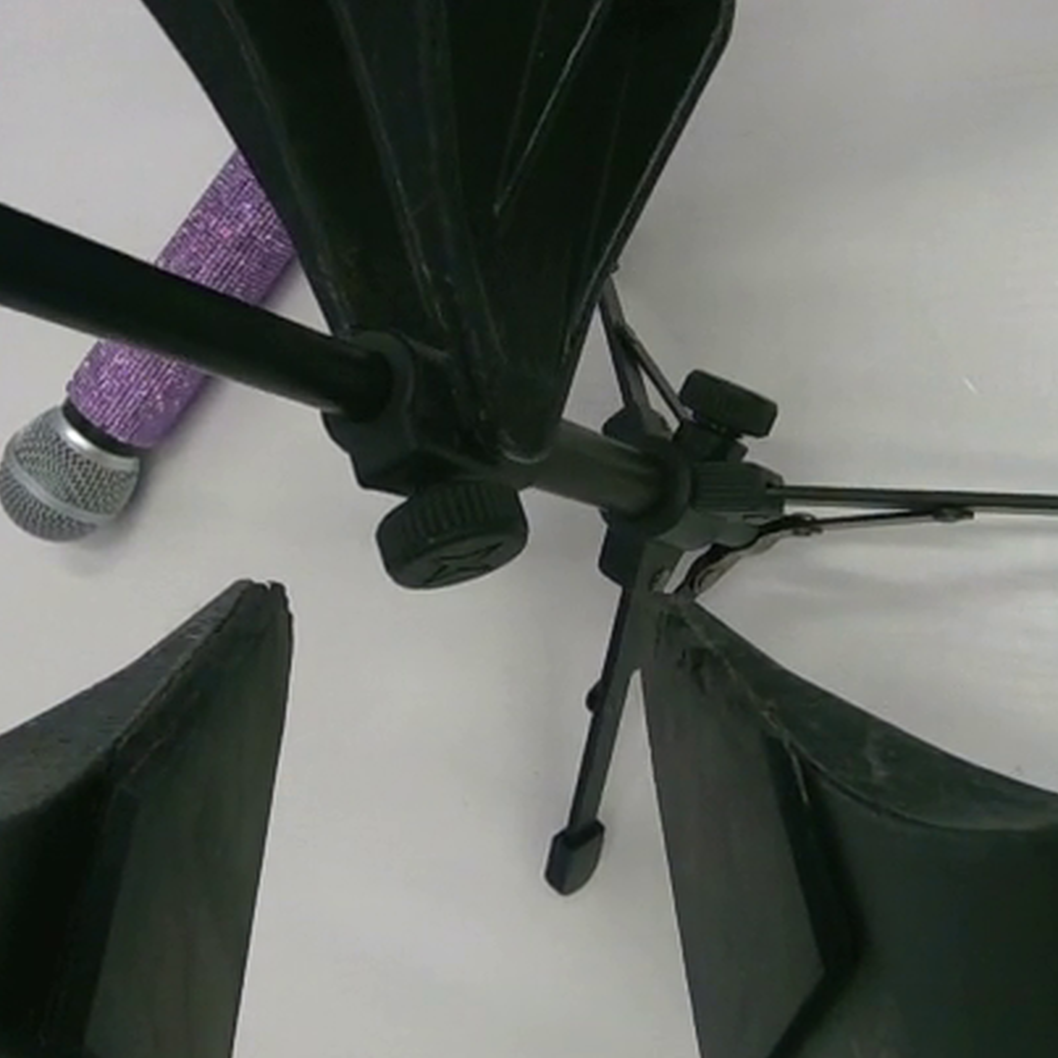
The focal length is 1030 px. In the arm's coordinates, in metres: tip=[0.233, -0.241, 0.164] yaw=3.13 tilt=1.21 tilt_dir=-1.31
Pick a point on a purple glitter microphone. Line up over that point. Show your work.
Purple glitter microphone: pixel (69, 473)
Going straight down, the gripper lands at: (795, 672)
Error right in the image ≈ -0.257 m
Error up in the image ≈ 0.082 m
Image right, in the arm's axes = (cos(yaw), sin(yaw)) = (cos(3.13), sin(3.13)) = (-1.000, 0.012)
Image up, in the arm's axes = (-sin(yaw), cos(yaw)) = (-0.012, -1.000)
Move = error right × image right + error up × image up = -0.257 × (-1.000, 0.012) + 0.082 × (-0.012, -1.000) = (0.256, -0.085) m
New position = tip + move = (0.233, -0.241) + (0.256, -0.085) = (0.489, -0.326) m
Distance to move = √(0.256² + (-0.085)²) = 0.270 m
Lined up before the move (within 0.02 m)? 0.270 ≥ 0.02, so no
